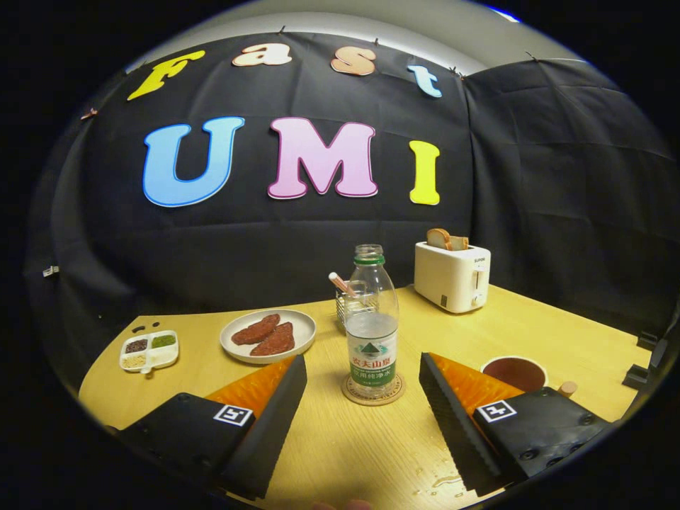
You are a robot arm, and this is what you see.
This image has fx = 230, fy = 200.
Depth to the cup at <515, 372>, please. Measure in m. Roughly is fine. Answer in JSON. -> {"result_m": 0.17}
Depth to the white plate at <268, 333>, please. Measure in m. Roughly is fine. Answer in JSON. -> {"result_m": 0.43}
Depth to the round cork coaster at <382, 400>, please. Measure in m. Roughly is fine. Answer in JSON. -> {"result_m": 0.24}
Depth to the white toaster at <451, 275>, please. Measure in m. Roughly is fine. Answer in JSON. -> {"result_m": 0.48}
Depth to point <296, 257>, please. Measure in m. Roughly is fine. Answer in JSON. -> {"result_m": 0.64}
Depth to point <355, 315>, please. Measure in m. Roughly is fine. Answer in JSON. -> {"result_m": 0.22}
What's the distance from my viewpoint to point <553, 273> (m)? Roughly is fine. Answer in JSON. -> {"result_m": 0.65}
